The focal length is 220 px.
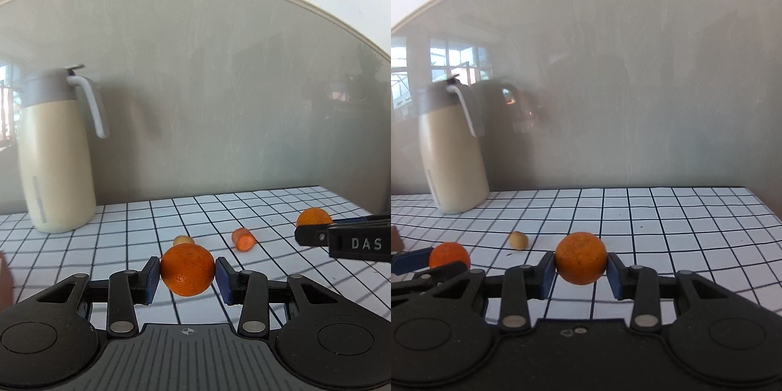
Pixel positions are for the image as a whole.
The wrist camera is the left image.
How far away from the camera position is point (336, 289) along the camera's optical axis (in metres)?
0.216

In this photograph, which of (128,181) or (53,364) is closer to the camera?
(53,364)

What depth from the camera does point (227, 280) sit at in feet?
0.337

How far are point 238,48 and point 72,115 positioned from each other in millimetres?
381

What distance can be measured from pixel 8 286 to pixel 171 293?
19.6cm

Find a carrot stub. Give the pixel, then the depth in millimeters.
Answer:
(244, 238), 293 millimeters

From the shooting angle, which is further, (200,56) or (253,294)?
(200,56)

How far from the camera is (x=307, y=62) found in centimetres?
47.7

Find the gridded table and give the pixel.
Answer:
(278, 210)

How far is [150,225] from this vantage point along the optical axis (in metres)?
0.362

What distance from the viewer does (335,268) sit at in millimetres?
254

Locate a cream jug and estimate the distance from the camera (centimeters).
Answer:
(58, 168), 29.6 centimeters

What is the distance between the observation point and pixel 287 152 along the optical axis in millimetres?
548

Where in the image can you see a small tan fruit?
[183, 239]

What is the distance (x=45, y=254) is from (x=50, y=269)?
0.145 feet

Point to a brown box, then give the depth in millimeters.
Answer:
[5, 270], 180 millimeters

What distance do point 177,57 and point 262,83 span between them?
0.670 feet

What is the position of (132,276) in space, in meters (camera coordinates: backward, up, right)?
(-0.096, -0.037, -0.029)

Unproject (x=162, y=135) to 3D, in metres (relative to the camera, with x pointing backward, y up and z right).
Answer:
(-0.459, 0.125, -0.069)

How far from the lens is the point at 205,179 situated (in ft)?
1.687

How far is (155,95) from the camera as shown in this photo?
426 mm

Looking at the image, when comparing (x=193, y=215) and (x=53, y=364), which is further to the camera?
(x=193, y=215)
